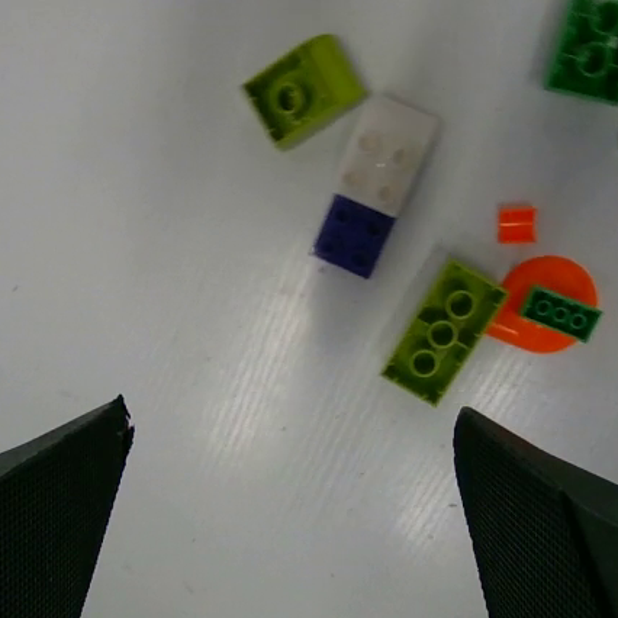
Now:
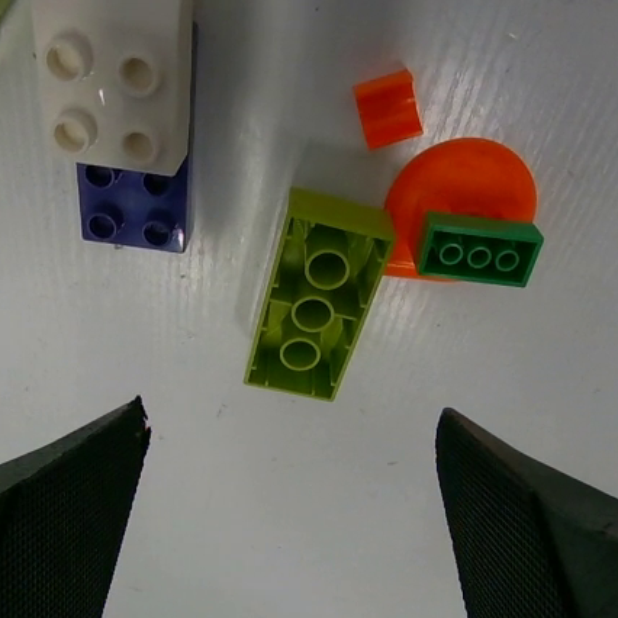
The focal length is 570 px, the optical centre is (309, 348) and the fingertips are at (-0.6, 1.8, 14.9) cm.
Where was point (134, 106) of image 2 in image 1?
[391, 173]
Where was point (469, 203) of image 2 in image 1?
[557, 289]
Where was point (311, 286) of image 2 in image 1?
[446, 314]
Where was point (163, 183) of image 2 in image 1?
[378, 230]
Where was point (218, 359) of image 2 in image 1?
[355, 368]
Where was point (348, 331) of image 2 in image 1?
[462, 353]
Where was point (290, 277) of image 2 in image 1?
[430, 312]
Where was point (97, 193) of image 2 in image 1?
[335, 227]
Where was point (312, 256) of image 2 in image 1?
[452, 294]
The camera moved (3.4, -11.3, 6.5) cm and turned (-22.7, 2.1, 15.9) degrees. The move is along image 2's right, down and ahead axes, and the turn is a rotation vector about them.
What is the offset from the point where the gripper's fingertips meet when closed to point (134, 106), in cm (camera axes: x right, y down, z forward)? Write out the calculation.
In image 1: (391, 173)
Lens distortion: small
Without the rotation = (391, 173) rotated by (22.7, -2.1, -15.9) degrees = (287, -141)
Disparity in y = -141 - 106 = -247 px
Pixels from centre = -141 - 348 = -489 px
Depth = (focal length * move down - pixels from centre * move ahead) / disparity = (570 * (-11.3) - (-489) * 6.5) / (-247) = (-6441 - (-3178.5)) / (-247) = -3262.5 / (-247) = 13.2 cm
Right of the camera = (x - centre x) * depth / focal length = (134 - 309) * 13.2 / 570 = -4.1 cm
Down from the camera = (y - centre y) * depth / focal length = (106 - 348) * 13.2 / 570 = -5.6 cm
From the fingertips = (right, down, depth) - fingertips = (-4.1, -5.6, 13.2) - (-0.6, 1.8, 14.9) = (-3.5, -7.4, -1.7) cm
Would closing now pinch that exact spot? no
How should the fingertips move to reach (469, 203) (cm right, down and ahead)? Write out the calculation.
In image 1: (557, 289)
Lens distortion: small
Without the rotation = (557, 289) rotated by (22.7, -2.1, -15.9) degrees = (506, -34)
Disparity in y = -34 - 203 = -237 px
Pixels from centre = -34 - 348 = -382 px
Depth = (focal length * move down - pixels from centre * move ahead) / disparity = (570 * (-11.3) - (-382) * 6.5) / (-237) = (-6441 - (-2483)) / (-237) = -3958 / (-237) = 16.7 cm
Right of the camera = (x - centre x) * depth / focal length = (469 - 309) * 16.7 / 570 = 4.7 cm
Down from the camera = (y - centre y) * depth / focal length = (203 - 348) * 16.7 / 570 = -4.2 cm
From the fingertips = (right, down, depth) - fingertips = (4.7, -4.2, 16.7) - (-0.6, 1.8, 14.9) = (5.3, -6.0, 1.8) cm
Would closing now pinch that exact spot? no
